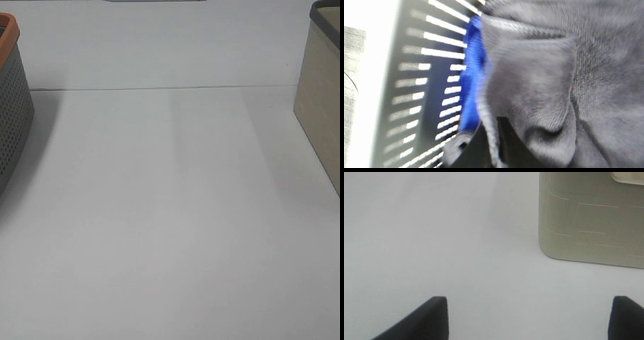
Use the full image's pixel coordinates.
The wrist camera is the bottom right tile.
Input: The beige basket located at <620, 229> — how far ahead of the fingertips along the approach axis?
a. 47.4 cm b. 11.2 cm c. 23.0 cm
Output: c
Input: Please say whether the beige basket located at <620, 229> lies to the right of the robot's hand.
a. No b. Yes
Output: b
